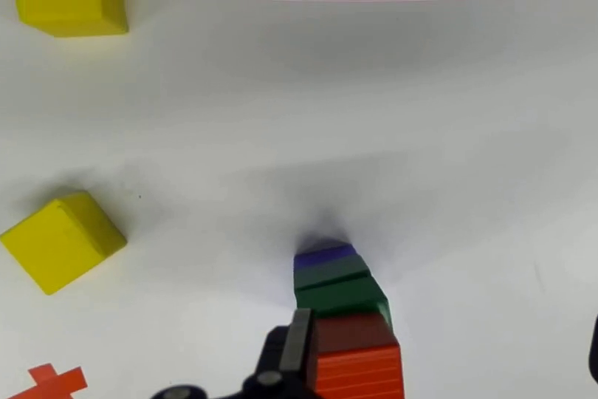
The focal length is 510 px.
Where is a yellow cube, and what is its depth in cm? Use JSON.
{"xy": [67, 237], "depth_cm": 33.9}
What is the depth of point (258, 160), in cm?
39.2
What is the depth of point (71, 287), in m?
0.395
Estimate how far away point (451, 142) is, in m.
0.408
